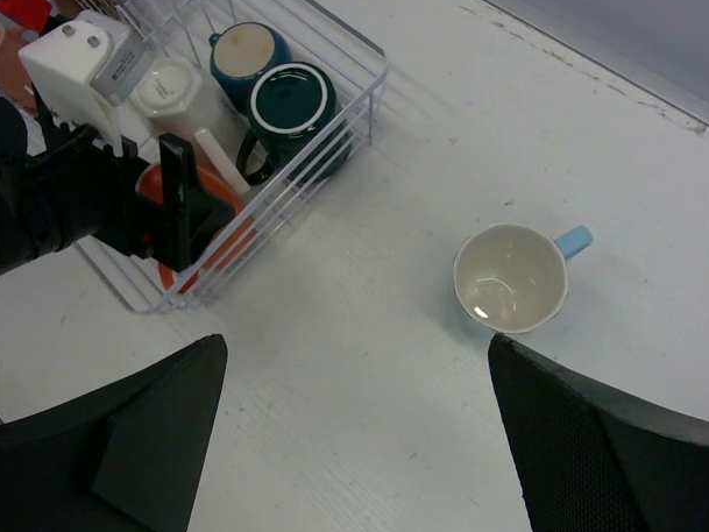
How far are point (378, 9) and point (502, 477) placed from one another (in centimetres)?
51.6

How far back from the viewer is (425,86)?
0.502m

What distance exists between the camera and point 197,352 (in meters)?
0.122

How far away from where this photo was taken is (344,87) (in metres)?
0.518

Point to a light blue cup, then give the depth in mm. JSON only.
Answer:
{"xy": [512, 278], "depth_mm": 376}

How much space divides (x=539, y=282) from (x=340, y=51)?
35.5cm

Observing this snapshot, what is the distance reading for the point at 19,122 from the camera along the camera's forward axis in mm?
213

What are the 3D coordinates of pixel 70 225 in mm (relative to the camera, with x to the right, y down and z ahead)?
(-173, -25, 278)

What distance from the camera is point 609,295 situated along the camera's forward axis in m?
0.418

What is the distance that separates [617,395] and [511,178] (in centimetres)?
40.3

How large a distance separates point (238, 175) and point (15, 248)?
0.206 metres

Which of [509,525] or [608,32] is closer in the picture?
[509,525]

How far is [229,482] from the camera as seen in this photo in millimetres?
430

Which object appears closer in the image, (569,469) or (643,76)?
(569,469)

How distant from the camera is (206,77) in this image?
1.310ft

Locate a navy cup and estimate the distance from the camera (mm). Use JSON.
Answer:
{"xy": [243, 52], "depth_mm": 445}

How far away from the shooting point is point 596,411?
7.9cm

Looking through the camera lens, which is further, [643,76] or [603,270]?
[643,76]

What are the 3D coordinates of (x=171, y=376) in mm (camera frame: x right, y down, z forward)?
(-42, 25, 105)
